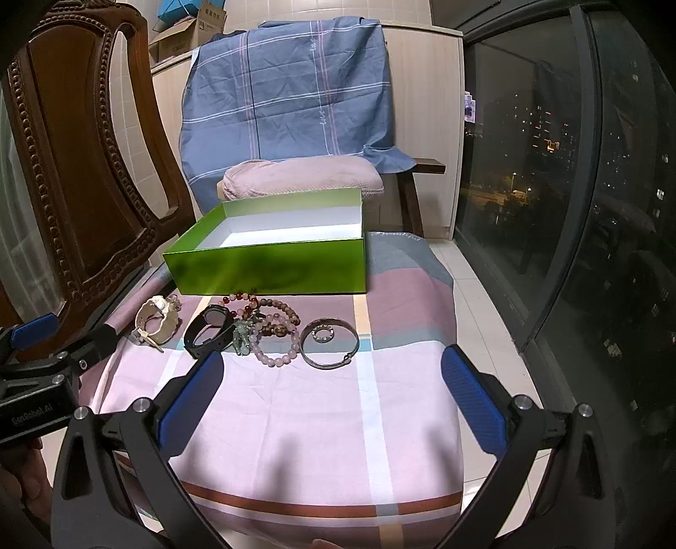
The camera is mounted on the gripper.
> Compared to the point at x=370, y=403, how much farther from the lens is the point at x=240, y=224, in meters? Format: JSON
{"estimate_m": 0.296}
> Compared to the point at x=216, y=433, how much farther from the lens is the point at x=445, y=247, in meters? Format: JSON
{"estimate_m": 1.083}
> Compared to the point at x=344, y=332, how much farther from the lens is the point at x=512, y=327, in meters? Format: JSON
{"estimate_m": 0.473}
